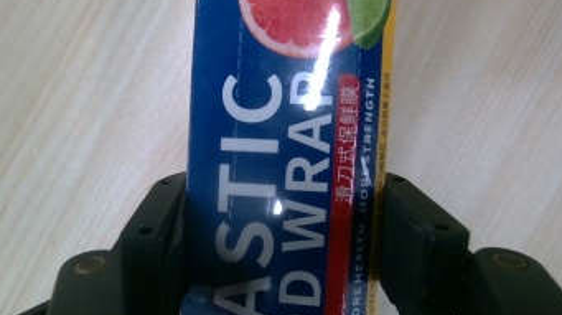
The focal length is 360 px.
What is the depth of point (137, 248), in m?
0.067
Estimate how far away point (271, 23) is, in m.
0.071
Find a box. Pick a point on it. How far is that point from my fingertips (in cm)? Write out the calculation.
Where the fingertips would meet: pixel (276, 195), depth ≈ 11.2 cm
Box: pixel (294, 47), depth ≈ 7.2 cm
Ahead = object depth − fingertip depth = 7.2 − 11.2 = -4.0 cm
Right of the fingertips ≈ 0.0 cm
Down from the fingertips ≈ -3.2 cm
Total distance = √(ahead² + right² + down²) = √((-4.0)² + 0.0² + (-3.2)²) = 5.1 cm
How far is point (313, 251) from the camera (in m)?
0.075
